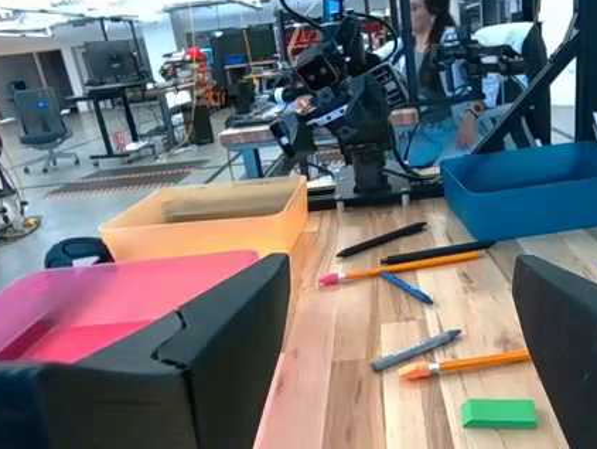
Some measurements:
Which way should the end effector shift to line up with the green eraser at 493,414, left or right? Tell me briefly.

Right!

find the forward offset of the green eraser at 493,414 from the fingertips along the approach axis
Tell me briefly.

0.148 m more.

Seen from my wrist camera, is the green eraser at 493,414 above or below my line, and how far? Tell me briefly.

Target offset 0.192 m down.

